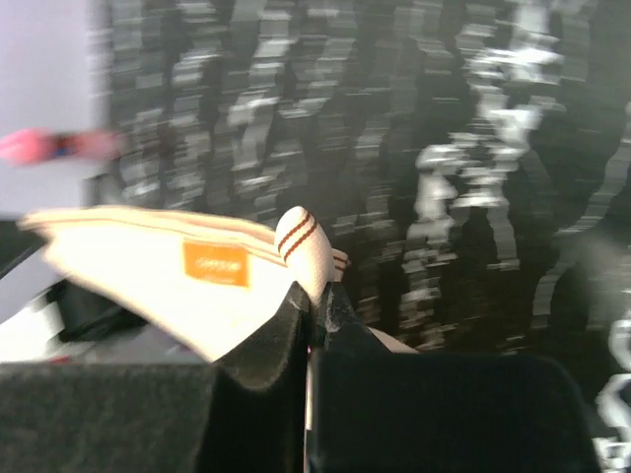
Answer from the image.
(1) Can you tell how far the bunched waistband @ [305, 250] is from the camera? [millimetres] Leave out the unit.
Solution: 129
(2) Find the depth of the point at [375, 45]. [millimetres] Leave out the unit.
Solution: 307
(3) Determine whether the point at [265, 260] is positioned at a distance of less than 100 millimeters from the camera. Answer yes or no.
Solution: no
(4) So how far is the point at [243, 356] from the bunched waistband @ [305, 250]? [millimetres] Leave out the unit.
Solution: 51
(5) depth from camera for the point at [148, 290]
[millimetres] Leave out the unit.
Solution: 261
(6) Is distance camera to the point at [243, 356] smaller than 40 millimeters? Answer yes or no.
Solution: no
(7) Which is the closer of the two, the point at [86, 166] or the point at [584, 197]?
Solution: point at [584, 197]
